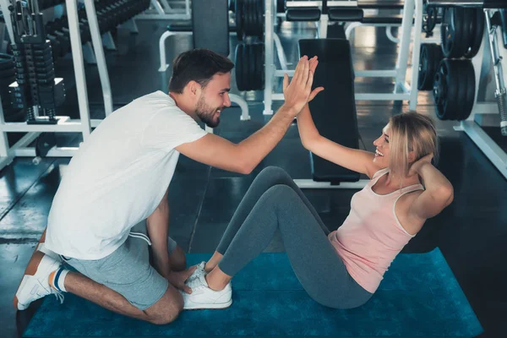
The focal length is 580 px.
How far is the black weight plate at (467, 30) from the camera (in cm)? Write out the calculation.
Endpoints: (468, 8), (468, 58)
Real span ≈ 32.6 cm
Span in the image = 58 − 8 = 50 px
Depth = focal length × real span / span in the image = 580 × 32.6 / 50 = 378.2 cm
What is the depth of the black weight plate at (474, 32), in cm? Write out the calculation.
Endpoints: (479, 8), (472, 57)
Real span ≈ 32.9 cm
Span in the image = √((479 − 472)² + (57 − 8)²) = 49 px
Depth = focal length × real span / span in the image = 580 × 32.9 / 49 = 389.4 cm
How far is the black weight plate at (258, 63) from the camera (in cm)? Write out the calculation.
Endpoints: (259, 43), (259, 90)
Real span ≈ 34.2 cm
Span in the image = 90 − 43 = 47 px
Depth = focal length × real span / span in the image = 580 × 34.2 / 47 = 422.0 cm
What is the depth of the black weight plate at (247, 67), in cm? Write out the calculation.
Endpoints: (247, 43), (248, 90)
Real span ≈ 33.8 cm
Span in the image = √((248 − 247)² + (90 − 43)²) = 47 px
Depth = focal length × real span / span in the image = 580 × 33.8 / 47 = 417.1 cm
